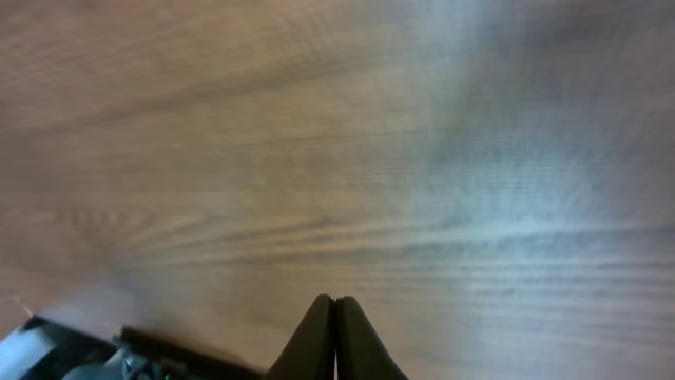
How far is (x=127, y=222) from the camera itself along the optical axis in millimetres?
324

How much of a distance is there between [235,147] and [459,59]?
137 millimetres

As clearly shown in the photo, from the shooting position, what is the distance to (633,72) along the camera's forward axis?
0.114 metres

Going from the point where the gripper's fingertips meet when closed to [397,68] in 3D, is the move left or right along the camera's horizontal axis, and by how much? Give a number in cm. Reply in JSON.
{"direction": "right", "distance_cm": 2.7}

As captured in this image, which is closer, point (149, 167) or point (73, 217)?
point (149, 167)

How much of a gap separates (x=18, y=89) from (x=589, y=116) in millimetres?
401

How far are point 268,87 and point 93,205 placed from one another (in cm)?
26.7

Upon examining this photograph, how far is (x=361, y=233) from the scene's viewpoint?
8.00 inches

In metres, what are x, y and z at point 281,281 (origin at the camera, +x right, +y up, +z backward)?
(-0.041, -0.071, -0.263)

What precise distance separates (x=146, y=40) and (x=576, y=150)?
0.228 m

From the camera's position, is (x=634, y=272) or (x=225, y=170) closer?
(x=634, y=272)

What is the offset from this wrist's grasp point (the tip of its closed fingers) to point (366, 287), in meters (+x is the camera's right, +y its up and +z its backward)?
(0.021, -0.030, -0.130)

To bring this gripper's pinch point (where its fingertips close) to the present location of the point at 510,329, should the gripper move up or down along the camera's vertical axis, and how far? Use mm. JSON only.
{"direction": "down", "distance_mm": 45}

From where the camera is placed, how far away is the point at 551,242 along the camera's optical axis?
0.511ft

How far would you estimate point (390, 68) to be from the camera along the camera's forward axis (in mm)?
148

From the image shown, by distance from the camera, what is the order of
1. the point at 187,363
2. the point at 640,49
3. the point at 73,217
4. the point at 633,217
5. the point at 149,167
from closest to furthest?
the point at 640,49
the point at 633,217
the point at 149,167
the point at 73,217
the point at 187,363

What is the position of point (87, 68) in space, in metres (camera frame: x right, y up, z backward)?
(-0.172, 0.084, -0.235)

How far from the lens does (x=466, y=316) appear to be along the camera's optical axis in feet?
0.657

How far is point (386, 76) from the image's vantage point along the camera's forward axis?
0.493ft

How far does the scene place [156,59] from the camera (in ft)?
0.666

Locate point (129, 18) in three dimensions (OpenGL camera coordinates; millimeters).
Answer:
(-119, 98, -196)

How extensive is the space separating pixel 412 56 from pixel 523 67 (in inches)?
1.65

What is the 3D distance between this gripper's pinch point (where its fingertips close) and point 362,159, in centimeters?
9.7

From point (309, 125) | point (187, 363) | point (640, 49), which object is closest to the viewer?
point (640, 49)

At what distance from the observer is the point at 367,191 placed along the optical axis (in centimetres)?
18.6

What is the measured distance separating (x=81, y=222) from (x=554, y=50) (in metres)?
0.441

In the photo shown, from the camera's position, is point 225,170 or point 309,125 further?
point 225,170
